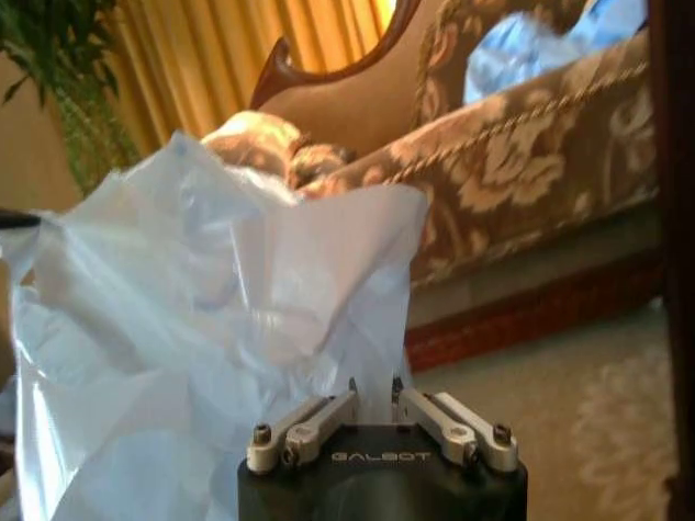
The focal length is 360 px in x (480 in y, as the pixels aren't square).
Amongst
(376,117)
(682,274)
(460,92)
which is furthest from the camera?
(376,117)

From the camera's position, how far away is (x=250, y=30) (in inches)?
85.55

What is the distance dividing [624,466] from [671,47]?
0.498m

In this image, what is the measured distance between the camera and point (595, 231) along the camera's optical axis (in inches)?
28.32

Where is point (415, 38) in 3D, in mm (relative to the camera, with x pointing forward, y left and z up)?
(1477, -281, 688)

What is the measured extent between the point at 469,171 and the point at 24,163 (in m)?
2.552

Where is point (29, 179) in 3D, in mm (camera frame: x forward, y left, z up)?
(2100, 1875, 358)

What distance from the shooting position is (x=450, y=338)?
0.809 m

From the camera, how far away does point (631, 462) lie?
574mm

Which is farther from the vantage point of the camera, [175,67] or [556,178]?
[175,67]

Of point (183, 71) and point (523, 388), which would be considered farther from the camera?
point (183, 71)

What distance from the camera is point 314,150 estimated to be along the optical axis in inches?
55.42

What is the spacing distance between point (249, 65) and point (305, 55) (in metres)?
0.360

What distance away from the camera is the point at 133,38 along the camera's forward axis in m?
2.233

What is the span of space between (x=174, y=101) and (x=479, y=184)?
227.4 cm

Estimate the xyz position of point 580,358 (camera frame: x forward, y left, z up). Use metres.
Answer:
(0.786, -0.522, -0.165)

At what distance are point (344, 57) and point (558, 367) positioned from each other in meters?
1.831

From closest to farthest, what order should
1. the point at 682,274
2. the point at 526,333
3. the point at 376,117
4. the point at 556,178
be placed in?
the point at 682,274 < the point at 556,178 < the point at 526,333 < the point at 376,117

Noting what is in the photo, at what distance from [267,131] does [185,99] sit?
1438 millimetres

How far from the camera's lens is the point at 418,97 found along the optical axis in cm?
125.9

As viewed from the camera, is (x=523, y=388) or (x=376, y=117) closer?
(x=523, y=388)

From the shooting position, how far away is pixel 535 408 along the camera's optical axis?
2.413 feet

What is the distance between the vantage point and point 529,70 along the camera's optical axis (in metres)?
0.867
